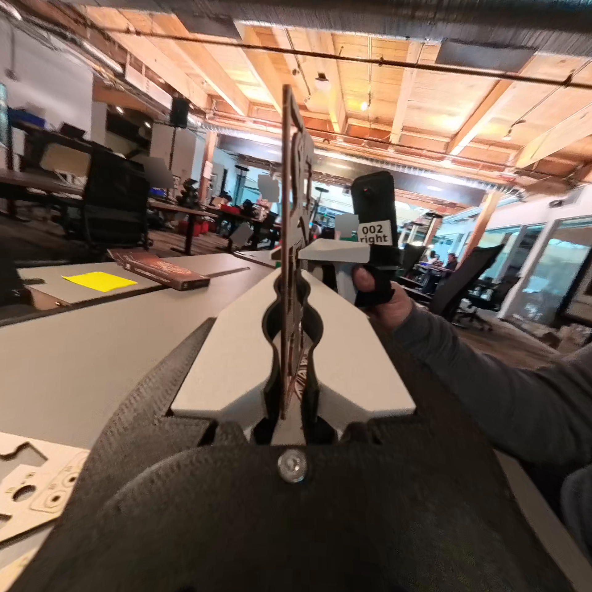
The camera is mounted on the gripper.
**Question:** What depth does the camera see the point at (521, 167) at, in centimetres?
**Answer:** 468.2 cm

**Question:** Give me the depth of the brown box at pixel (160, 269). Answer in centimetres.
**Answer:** 53.5 cm

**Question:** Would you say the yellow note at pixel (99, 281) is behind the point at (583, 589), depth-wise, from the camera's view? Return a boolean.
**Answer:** true

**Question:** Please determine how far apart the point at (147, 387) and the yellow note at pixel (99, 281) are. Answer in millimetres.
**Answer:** 488 mm

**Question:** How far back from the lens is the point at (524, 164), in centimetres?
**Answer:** 461.1 cm

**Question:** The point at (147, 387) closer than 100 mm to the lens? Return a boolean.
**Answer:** true

